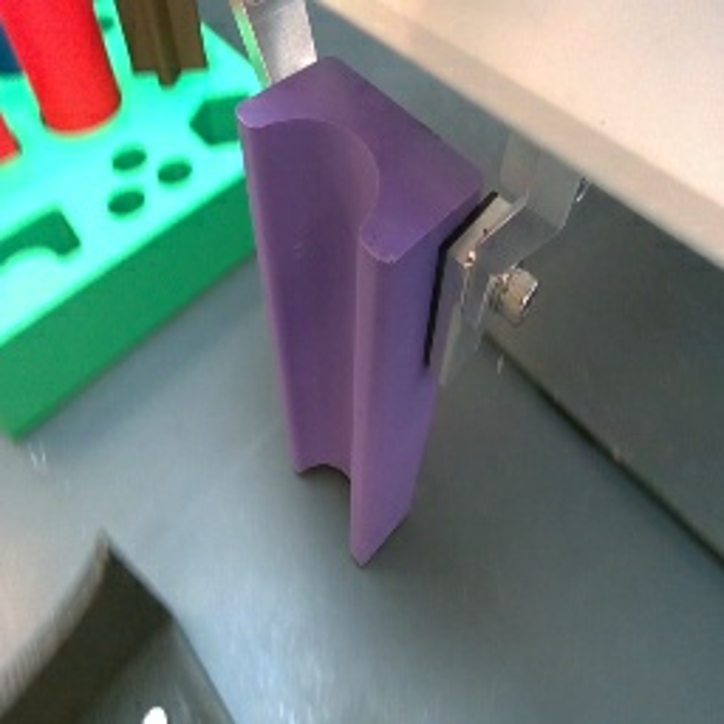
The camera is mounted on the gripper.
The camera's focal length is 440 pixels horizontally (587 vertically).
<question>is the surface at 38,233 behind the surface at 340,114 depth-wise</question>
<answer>Yes</answer>
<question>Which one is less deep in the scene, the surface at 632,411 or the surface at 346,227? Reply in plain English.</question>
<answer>Between the surface at 346,227 and the surface at 632,411, the nearer to the camera turns out to be the surface at 346,227.</answer>
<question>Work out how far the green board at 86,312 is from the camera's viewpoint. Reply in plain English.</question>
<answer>As far as I can tell, the green board at 86,312 is 9.3 inches from the camera.</answer>
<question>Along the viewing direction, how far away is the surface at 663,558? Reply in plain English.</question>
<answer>The surface at 663,558 sits 8.7 inches from the camera.</answer>
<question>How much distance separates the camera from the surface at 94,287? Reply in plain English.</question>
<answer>The distance between the lens and the surface at 94,287 is 9.2 inches.</answer>
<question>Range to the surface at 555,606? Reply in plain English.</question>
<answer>In this image, the depth of the surface at 555,606 is roughly 8.3 inches.</answer>
